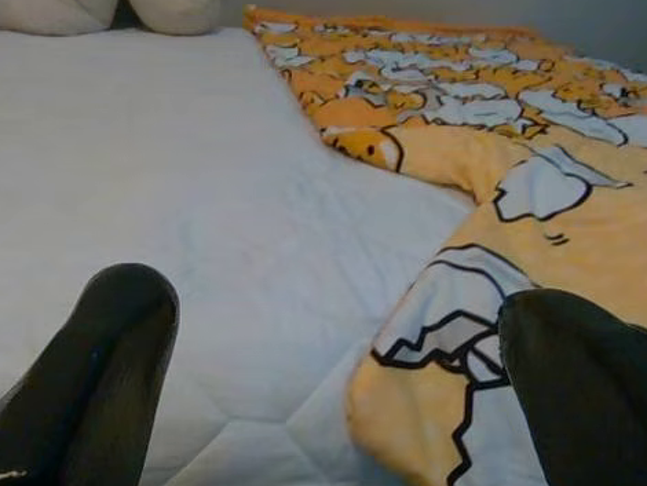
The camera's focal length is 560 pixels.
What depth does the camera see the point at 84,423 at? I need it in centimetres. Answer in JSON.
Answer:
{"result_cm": 6.2}
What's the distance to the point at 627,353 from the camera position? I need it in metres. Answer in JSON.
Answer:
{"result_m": 0.077}
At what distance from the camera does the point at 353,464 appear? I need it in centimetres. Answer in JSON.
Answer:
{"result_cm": 37.2}
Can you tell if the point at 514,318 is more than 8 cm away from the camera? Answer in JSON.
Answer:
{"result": true}
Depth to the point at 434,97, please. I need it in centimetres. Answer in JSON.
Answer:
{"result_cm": 87.8}
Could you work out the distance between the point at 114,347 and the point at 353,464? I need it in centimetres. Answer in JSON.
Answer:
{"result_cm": 33.0}
